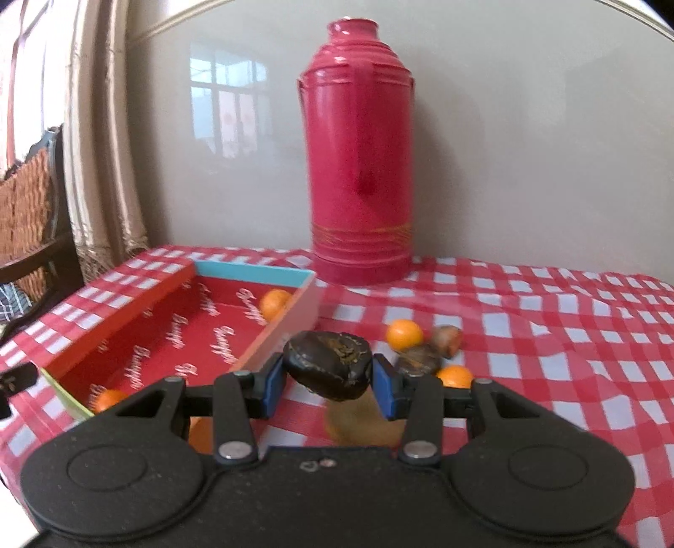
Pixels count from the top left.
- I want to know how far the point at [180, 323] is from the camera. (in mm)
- 345 mm
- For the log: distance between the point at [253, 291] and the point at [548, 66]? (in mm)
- 577 mm
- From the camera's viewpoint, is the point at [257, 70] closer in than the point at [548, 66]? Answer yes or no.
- no
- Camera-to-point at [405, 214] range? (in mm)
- 398 mm
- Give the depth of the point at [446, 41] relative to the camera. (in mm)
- 363 mm
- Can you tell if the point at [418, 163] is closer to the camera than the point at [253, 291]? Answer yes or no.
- no
